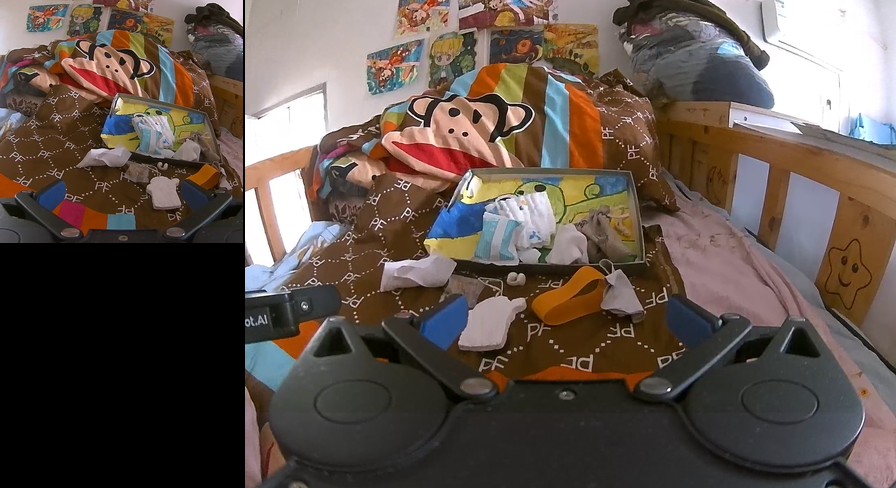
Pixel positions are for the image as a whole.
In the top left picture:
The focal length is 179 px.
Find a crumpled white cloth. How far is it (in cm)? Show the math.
Location: (105, 157)
Opposite edges: (83, 158), (129, 156)
Size in the image = sqrt((129 - 83)**2 + (158 - 156)**2) = 46 px
Physical size ~ 10.8 cm
Depth = focal length * physical size / size in the image = 179 * 10.8 / 46 = 42.0 cm
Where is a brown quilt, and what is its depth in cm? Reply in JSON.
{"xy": [63, 140], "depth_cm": 46.9}
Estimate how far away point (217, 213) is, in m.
0.069
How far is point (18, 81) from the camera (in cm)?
54.9
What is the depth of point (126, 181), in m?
0.387
